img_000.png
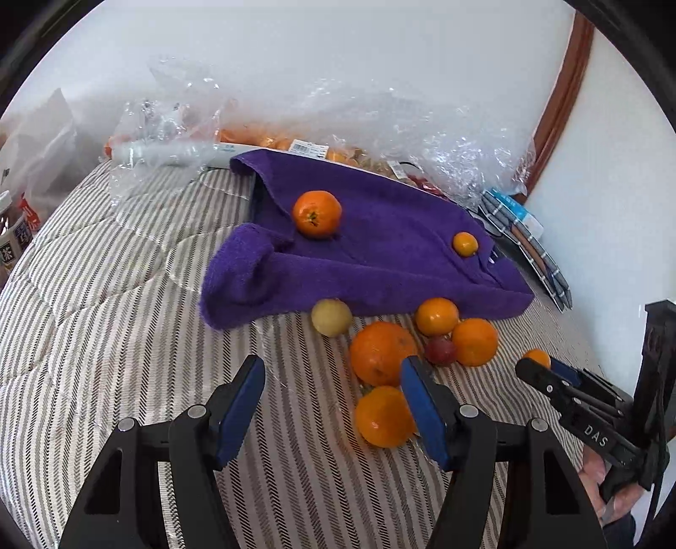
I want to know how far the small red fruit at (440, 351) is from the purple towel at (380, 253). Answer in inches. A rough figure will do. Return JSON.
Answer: {"result_in": 5}
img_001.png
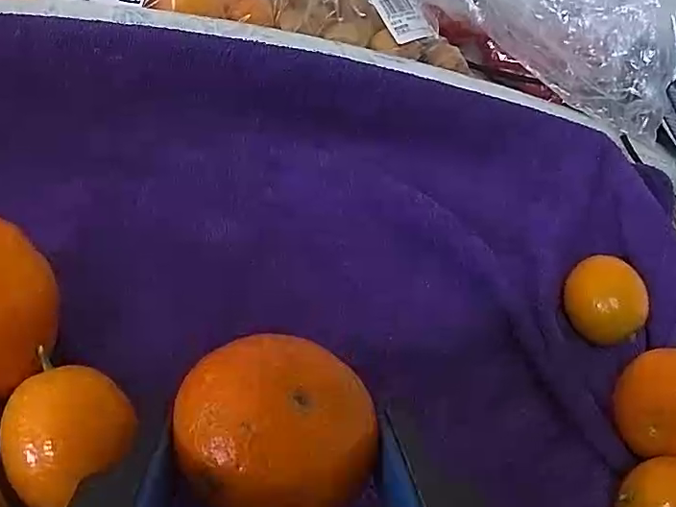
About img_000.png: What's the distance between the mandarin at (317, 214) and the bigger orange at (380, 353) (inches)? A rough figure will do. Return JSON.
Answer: {"result_in": 5}
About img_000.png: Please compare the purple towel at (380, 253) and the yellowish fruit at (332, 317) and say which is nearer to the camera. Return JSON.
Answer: {"result": "yellowish fruit"}
